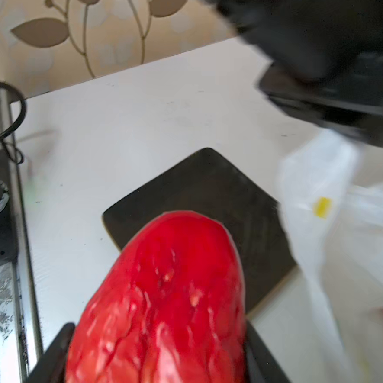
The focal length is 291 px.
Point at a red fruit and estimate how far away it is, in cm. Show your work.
Pixel: (158, 301)
Opposite edges: (79, 324), (245, 324)
Apparent size = 245 - 79 = 166 px
True size ~ 4.6 cm
Distance from the camera = focal length * true size / apparent size = 291 * 4.6 / 166 = 8.1 cm
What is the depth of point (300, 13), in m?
0.109
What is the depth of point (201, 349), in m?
0.069
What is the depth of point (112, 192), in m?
0.439
